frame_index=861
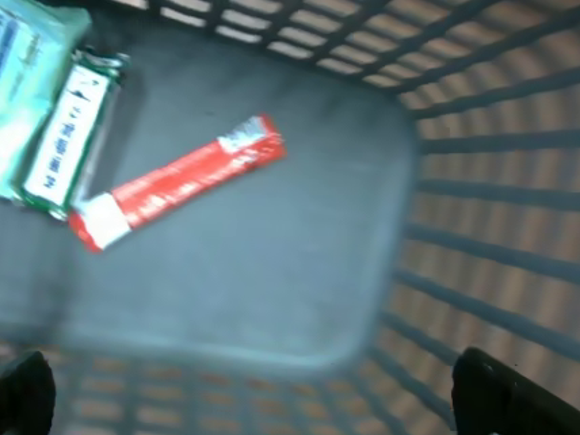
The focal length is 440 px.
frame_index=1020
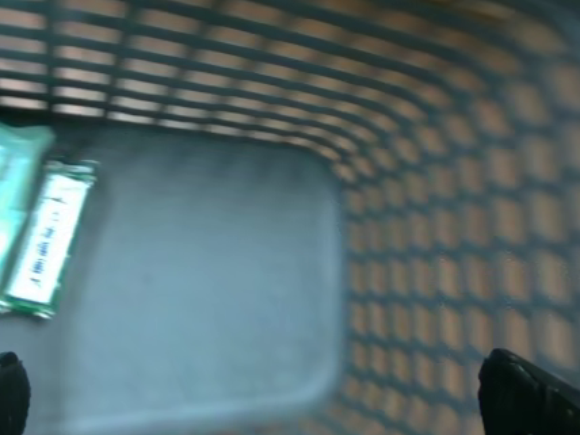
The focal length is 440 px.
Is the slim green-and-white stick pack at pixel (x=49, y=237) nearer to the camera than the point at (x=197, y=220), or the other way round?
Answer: the slim green-and-white stick pack at pixel (x=49, y=237)
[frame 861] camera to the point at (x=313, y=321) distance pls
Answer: ~34.4 cm
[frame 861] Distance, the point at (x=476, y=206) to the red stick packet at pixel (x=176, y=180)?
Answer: ~19.6 cm
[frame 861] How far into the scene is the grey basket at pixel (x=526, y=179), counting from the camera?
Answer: ~25.2 cm
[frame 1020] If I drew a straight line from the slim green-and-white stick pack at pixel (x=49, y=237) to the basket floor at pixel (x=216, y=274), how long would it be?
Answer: ~12.9 cm
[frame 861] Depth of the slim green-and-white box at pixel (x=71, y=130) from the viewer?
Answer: ~25.7 cm
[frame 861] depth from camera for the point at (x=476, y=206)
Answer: ~28.4 cm
